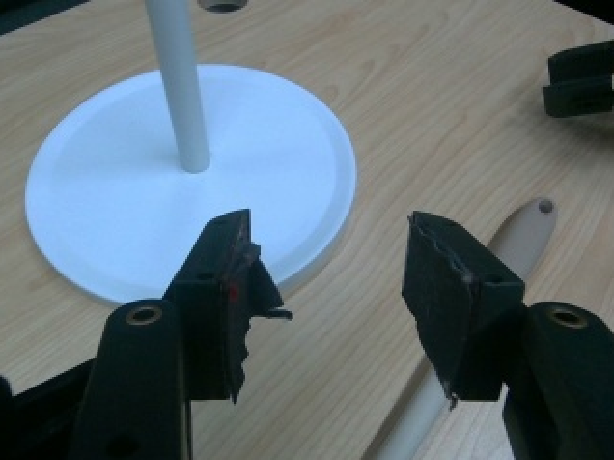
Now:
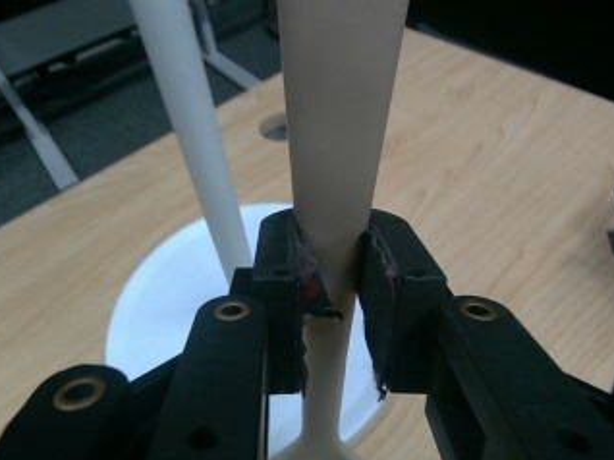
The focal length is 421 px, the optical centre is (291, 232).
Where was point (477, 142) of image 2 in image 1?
[424, 23]
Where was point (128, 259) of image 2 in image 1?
[48, 118]
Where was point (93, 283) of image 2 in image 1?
[6, 140]
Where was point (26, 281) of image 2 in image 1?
out of view
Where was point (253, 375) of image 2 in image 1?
on the gripper
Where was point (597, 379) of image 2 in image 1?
[532, 218]
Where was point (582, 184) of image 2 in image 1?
[519, 63]
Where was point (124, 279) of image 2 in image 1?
[44, 137]
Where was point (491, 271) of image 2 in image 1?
[437, 132]
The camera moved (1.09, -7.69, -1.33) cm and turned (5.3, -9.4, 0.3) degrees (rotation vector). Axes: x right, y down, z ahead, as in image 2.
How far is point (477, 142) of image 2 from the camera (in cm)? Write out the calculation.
Match in image 1: (424, 23)
Lens distortion: small
With the camera's turn undone = (424, 23) rotated by (-5.3, 9.4, -0.3) degrees = (496, 57)
Parallax in y = 57 - 142 = -85 px
Pixels from centre = 57 - 232 = -175 px
Depth = (focal length * move down - pixels from centre * move ahead) / parallax = (421 * (-7.69) - (-175) * (-1.33)) / (-85) = (-3237.49 - 232.75) / (-85) = -3470.24 / (-85) = 40.8 cm
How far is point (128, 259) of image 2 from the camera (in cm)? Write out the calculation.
Match in image 1: (48, 118)
Lens distortion: small
With the camera's turn undone = (48, 118) rotated by (-5.3, 9.4, -0.3) degrees = (136, 167)
Parallax in y = 167 - 259 = -92 px
Pixels from centre = 167 - 232 = -65 px
Depth = (focal length * move down - pixels from centre * move ahead) / parallax = (421 * (-7.69) - (-65) * (-1.33)) / (-92) = (-3237.49 - 86.45) / (-92) = -3323.94 / (-92) = 36.1 cm
